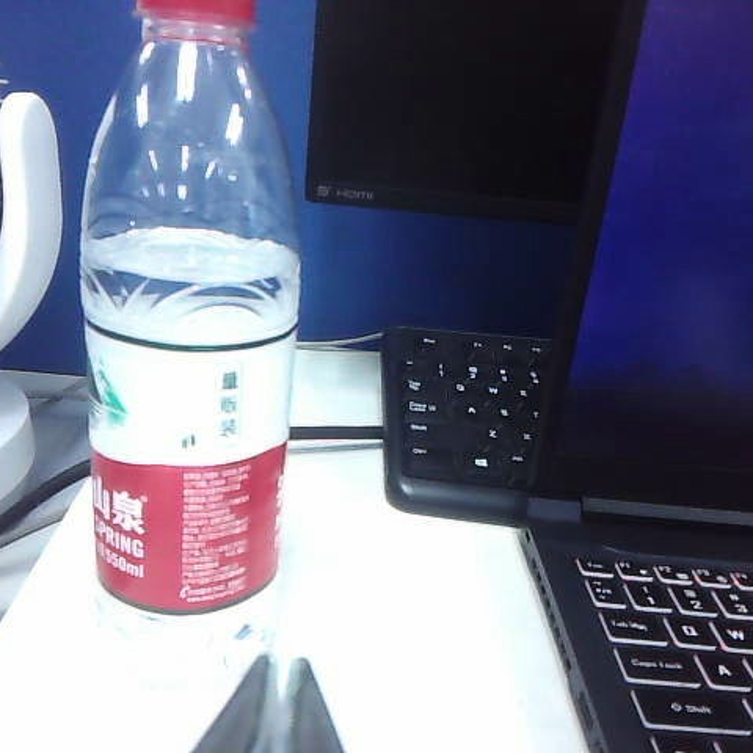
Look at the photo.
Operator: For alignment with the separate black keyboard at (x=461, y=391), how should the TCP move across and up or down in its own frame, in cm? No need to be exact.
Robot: It's 7 cm to the right and 13 cm down in the gripper's frame.
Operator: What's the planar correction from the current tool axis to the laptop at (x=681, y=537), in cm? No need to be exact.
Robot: Aligning the claw with the laptop at (x=681, y=537) in the gripper frame takes 16 cm to the right and 14 cm down.
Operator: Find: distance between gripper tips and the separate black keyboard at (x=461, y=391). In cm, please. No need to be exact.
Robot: Distance is 32 cm.
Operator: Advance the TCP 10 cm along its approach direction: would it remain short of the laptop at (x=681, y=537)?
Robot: Yes.
